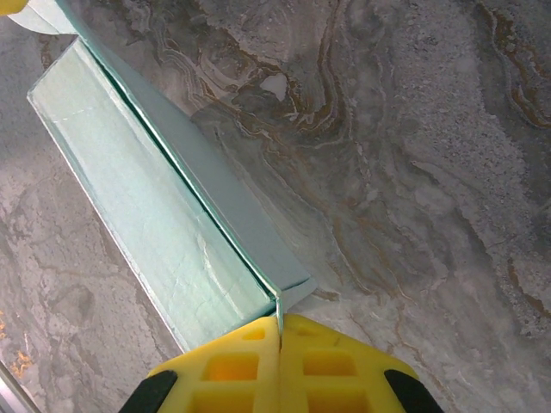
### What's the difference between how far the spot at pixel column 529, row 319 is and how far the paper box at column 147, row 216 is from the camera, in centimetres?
6.0 centimetres

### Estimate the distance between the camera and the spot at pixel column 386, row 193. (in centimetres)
21.7 centimetres

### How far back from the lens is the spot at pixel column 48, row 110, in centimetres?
15.0 centimetres

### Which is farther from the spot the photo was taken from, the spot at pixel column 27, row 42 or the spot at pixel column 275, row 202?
the spot at pixel column 27, row 42

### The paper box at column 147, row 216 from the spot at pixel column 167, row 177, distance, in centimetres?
1.7 centimetres

